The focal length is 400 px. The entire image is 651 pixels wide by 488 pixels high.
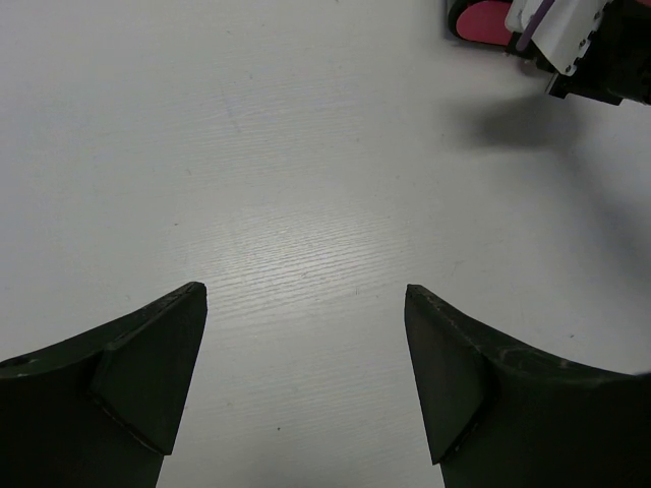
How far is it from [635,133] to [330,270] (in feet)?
1.239

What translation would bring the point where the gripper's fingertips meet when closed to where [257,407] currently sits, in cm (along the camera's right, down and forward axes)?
(-4.4, 11.3, 17.5)

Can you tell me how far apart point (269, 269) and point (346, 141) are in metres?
0.150

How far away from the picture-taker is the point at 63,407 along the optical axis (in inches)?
2.70

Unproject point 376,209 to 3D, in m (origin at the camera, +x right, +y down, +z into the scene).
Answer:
(0.056, -0.036, 0.381)

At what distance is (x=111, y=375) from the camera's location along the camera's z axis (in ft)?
0.274

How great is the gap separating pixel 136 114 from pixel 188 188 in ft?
0.306

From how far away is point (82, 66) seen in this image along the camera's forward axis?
0.389 meters

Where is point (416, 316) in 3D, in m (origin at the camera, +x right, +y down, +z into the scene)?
(0.032, 0.022, 0.129)

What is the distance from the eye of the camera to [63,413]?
69 mm

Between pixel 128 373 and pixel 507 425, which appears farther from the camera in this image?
pixel 128 373

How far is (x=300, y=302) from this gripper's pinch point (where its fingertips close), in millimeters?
203

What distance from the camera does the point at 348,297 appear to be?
1.167ft

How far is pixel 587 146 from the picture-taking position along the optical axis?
425 mm

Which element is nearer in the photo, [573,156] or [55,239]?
[55,239]

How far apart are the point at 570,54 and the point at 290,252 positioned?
0.281 metres

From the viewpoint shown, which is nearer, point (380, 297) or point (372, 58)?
point (380, 297)

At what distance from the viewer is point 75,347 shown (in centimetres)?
8.6

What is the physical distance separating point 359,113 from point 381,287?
17.9 cm

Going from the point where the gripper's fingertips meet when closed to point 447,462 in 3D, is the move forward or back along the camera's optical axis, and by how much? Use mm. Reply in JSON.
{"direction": "back", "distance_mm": 50}

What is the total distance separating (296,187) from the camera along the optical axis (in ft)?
1.242

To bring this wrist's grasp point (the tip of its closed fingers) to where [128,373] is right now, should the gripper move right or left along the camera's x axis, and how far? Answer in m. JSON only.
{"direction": "left", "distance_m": 0.038}

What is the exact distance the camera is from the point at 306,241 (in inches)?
14.39

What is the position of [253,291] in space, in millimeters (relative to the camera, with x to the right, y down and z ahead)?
(-56, 38, 349)

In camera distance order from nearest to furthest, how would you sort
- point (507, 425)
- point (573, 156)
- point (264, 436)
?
point (507, 425) → point (264, 436) → point (573, 156)

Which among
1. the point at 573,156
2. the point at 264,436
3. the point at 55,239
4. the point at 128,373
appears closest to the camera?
the point at 128,373

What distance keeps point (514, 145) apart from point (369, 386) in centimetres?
28.8
